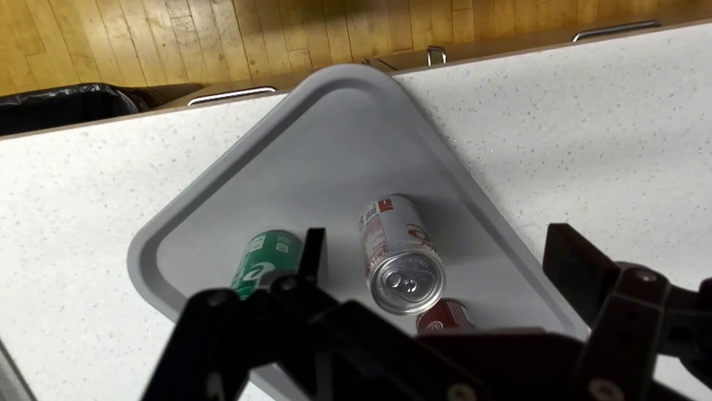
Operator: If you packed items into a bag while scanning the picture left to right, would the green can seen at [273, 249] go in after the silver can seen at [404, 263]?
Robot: no
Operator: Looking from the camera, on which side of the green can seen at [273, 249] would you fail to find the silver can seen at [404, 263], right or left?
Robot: left
